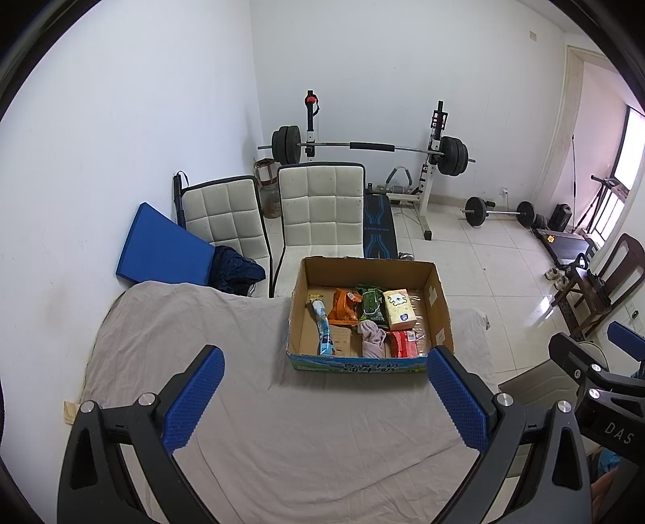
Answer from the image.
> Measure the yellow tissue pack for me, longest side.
97 mm.
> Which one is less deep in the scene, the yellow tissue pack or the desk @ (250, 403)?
The desk.
